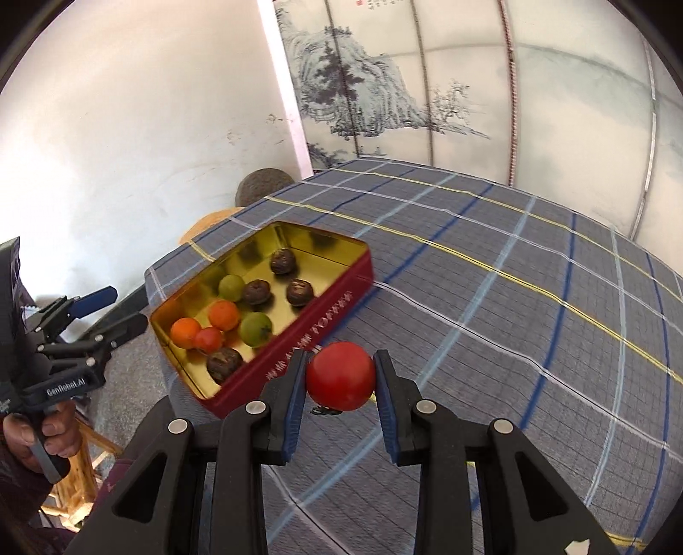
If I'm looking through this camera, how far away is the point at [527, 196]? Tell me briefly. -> The distance between the lens and the point at [527, 196] is 17.3 in.
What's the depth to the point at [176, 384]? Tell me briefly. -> The range from the camera to the point at [176, 384] is 9.6 in.
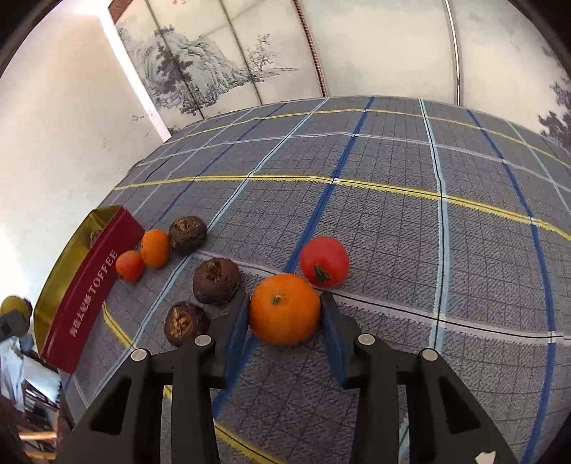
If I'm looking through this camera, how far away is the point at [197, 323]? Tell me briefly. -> The distance between the lens and the point at [197, 323] is 5.0 in.
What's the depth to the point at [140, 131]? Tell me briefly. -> The range from the camera to the point at [140, 131] is 53.2 in.
